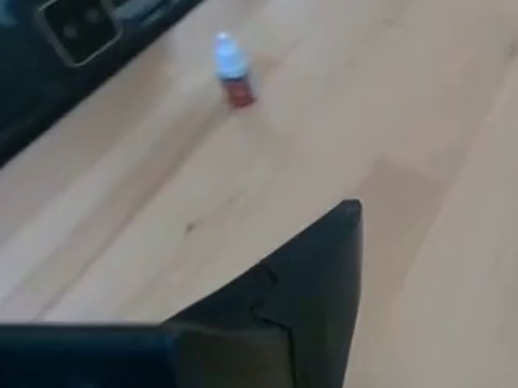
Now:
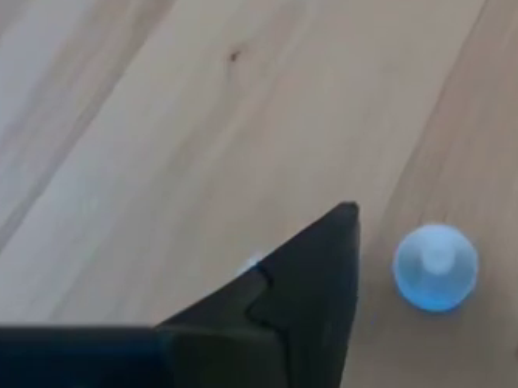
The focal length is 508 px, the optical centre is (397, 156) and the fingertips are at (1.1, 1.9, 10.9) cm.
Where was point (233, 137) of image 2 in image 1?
[181, 278]
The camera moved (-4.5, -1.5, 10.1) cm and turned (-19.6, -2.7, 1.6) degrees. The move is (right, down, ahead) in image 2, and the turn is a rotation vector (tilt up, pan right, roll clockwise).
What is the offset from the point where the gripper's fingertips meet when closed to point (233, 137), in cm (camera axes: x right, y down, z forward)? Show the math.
Same point in image 1: (181, 278)
Lens distortion: too large to triangulate
Depth by eye ≈ 14.7 cm
Right of the camera = (x − centre x) × depth / focal length = (233 − 397) × 14.7 / 508 = -4.7 cm
Down from the camera = (y − centre y) × depth / focal length = (137 − 156) × 14.7 / 508 = -0.5 cm
Offset = (right, down, depth) − fingertips = (-4.7, -0.5, 14.7) − (1.1, 1.9, 10.9) = (-5.8, -2.4, 3.8) cm
Would closing now pinch that exact spot? no
